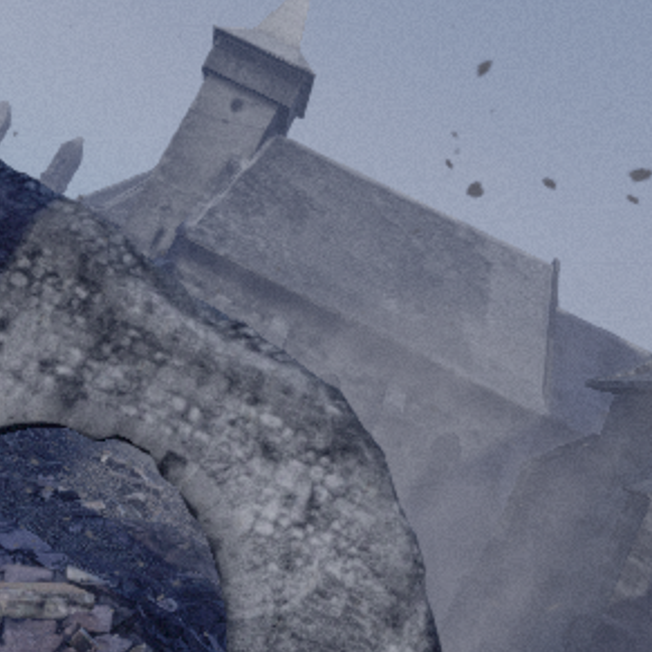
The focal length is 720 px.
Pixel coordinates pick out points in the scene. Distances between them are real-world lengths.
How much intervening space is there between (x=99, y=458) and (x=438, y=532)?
36.8ft

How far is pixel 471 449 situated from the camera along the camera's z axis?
79.6 ft

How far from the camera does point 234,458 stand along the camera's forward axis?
5.16m

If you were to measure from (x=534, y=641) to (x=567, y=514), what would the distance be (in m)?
2.53

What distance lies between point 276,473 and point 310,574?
0.68 metres

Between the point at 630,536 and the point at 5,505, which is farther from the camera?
the point at 5,505

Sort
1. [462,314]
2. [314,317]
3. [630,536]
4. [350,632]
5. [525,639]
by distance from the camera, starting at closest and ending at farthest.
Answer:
[350,632]
[630,536]
[525,639]
[314,317]
[462,314]

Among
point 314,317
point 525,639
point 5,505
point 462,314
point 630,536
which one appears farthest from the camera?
point 462,314

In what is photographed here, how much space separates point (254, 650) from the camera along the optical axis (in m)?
4.98

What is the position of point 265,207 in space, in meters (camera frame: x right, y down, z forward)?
(-2.29, -4.45, 25.72)

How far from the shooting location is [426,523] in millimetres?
23916

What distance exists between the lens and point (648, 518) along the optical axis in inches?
449

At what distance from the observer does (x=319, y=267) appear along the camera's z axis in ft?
81.4

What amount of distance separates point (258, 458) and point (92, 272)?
1849 mm

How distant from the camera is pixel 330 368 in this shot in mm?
23952

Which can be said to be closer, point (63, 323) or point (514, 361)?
point (63, 323)

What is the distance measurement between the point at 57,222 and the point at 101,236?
0.36 m

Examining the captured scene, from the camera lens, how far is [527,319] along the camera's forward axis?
88.5 feet

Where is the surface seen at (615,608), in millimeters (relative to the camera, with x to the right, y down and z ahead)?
(4060, 3930, 11244)

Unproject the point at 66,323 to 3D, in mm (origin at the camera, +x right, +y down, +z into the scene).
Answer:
(-1954, -38, 5235)

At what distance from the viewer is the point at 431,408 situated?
24223mm

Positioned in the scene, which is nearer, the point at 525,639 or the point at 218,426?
the point at 218,426

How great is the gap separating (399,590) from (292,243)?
20.6 m
